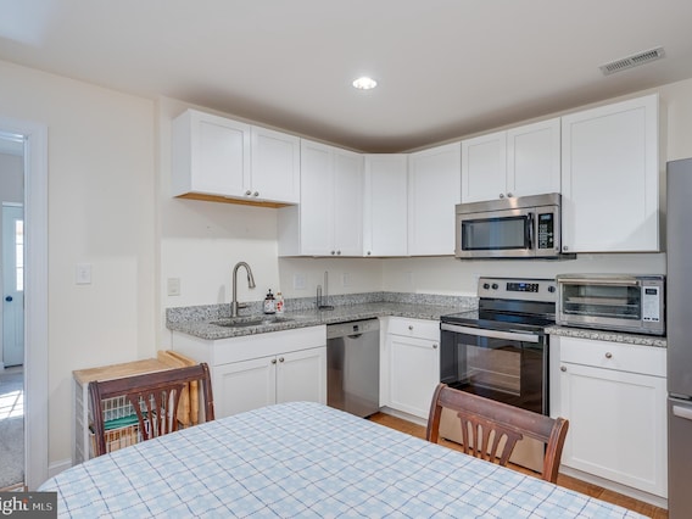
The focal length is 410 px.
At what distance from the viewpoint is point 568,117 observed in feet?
8.40

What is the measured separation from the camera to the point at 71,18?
1.88 m

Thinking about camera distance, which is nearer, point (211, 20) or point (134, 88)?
point (211, 20)

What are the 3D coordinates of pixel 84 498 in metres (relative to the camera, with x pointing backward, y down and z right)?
(-0.89, 0.50, -0.55)

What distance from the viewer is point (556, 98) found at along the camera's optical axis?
263cm

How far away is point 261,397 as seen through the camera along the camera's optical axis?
2.55 metres

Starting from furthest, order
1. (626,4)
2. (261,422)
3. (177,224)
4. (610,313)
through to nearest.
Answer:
(177,224) → (610,313) → (626,4) → (261,422)

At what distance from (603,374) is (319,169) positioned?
233cm

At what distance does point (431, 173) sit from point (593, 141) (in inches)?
47.0

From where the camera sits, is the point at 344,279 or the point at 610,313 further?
the point at 344,279

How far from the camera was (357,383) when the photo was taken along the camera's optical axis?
10.3ft

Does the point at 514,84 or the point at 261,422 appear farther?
the point at 514,84

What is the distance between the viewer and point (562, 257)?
2.71 meters

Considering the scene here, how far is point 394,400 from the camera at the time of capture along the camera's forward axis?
3276 mm

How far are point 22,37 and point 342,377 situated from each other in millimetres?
2644

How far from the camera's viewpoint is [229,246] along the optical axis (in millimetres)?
3076

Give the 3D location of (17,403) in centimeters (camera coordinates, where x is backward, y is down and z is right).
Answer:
(-377, 127, -288)

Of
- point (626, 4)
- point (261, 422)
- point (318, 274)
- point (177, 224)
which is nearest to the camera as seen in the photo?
point (261, 422)

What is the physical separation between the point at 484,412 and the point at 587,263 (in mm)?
1999

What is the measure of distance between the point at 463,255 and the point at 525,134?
0.93 m

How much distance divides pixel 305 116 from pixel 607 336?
2.42 m

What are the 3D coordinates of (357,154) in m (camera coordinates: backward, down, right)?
(-3.51, -0.89, 0.10)

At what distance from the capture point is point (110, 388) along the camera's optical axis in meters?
1.38
